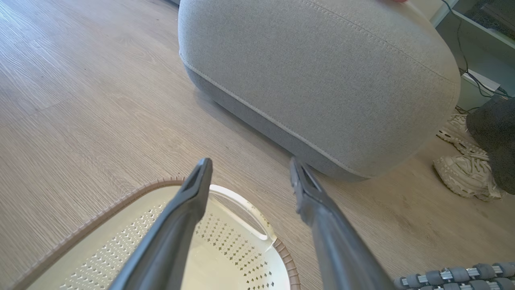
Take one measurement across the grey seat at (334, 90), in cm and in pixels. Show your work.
Real span ~ 51.6 cm
Endpoints: (201, 90), (460, 90)
Span in pixels = 460 - 201 = 259 px
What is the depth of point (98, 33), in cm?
64.7
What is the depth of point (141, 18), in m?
0.78
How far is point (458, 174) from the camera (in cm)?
62.7
